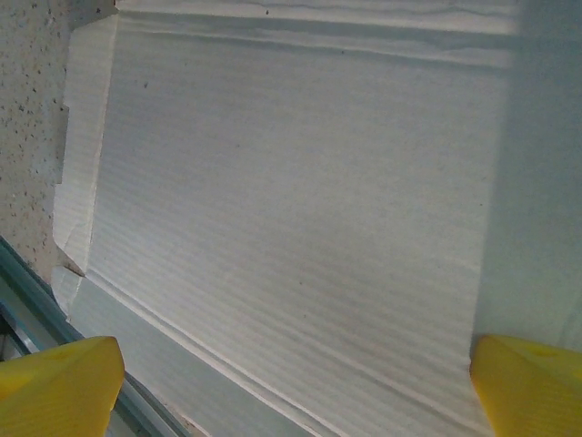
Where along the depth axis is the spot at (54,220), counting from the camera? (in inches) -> 7.8 inches
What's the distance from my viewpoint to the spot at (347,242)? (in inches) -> 4.3 inches
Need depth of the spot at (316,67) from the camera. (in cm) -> 11.1 centimetres
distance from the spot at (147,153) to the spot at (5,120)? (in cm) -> 13.9 centimetres
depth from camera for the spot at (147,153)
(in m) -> 0.154 metres
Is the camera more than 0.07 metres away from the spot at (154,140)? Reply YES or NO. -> YES
